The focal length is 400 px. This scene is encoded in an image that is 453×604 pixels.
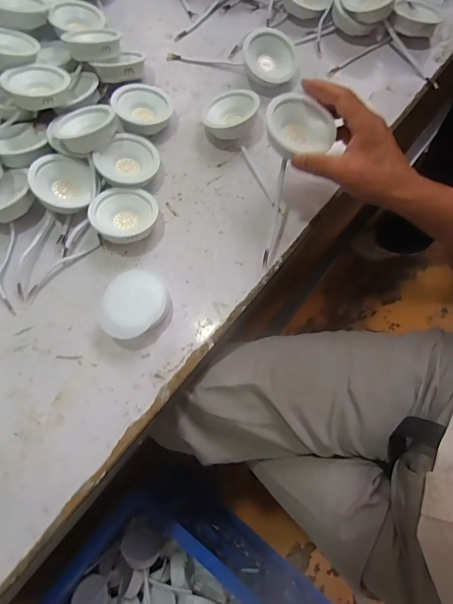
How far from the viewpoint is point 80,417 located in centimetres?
41.1

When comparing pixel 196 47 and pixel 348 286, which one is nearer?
pixel 196 47

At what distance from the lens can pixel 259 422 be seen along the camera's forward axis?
1.413 feet

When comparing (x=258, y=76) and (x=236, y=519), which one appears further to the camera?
(x=236, y=519)

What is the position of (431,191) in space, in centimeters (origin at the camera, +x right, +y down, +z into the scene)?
(19.3, -10.5, 35.6)

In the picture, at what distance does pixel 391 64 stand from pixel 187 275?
39.3 centimetres

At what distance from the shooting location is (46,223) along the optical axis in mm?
470

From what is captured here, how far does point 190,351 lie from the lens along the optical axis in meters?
0.417

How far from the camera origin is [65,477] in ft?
1.305

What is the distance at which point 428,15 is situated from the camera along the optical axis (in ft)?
1.626

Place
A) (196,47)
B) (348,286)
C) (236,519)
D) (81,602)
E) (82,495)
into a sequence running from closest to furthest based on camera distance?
(82,495), (196,47), (81,602), (236,519), (348,286)

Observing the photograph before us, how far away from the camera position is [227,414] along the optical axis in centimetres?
43.4

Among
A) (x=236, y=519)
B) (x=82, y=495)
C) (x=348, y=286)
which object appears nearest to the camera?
(x=82, y=495)

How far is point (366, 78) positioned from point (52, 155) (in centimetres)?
39.9

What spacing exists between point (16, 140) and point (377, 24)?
0.473 metres

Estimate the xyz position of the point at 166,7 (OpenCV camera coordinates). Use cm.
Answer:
(-8.4, -42.7, 55.9)

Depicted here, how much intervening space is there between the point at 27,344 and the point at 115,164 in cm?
21.9

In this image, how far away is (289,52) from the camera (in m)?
0.484

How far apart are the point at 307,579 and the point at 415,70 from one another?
1053 millimetres

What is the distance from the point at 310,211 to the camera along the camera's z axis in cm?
44.8

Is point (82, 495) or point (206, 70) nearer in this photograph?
point (82, 495)

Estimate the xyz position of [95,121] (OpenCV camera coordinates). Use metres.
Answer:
(-0.147, -0.208, 0.453)

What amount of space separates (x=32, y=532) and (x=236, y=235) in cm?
34.9
